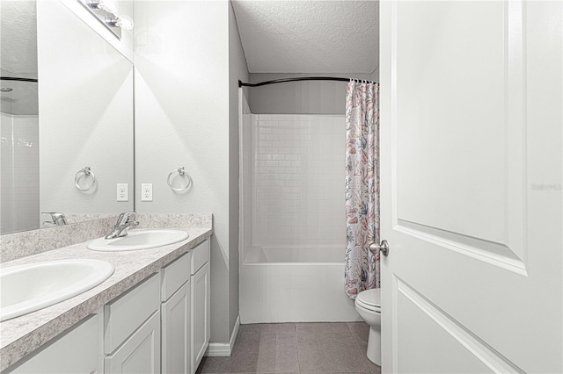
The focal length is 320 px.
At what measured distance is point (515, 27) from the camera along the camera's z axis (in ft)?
1.96

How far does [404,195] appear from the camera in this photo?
1.09 m

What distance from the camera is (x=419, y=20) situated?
96 centimetres

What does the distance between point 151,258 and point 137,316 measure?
22 cm

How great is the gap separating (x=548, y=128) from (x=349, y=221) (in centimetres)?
205

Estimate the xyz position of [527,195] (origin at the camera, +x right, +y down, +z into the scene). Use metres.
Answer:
(0.45, 0.02, 0.58)

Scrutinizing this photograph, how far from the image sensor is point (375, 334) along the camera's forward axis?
2031 mm

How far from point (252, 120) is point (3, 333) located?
9.97ft

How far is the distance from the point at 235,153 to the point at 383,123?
4.48ft

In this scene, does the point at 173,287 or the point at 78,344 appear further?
the point at 173,287

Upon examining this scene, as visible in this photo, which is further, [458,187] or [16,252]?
[16,252]

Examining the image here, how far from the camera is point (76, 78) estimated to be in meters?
1.62

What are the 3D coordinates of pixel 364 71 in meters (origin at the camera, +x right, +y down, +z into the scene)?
(0.92, -1.29, 3.51)

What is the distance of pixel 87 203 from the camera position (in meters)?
1.71

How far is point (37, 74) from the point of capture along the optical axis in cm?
136

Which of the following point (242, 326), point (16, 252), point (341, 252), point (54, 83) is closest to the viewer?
point (16, 252)

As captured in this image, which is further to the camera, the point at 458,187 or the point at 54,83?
the point at 54,83

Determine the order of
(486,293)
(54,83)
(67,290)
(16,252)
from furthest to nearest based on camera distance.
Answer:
(54,83) → (16,252) → (67,290) → (486,293)

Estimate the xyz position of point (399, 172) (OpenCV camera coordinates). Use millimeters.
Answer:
(420, -52, 1122)

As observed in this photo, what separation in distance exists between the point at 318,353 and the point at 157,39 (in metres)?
2.39

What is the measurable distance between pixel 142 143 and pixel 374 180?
1738 mm

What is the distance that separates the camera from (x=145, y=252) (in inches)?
52.6

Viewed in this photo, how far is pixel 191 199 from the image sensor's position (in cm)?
214
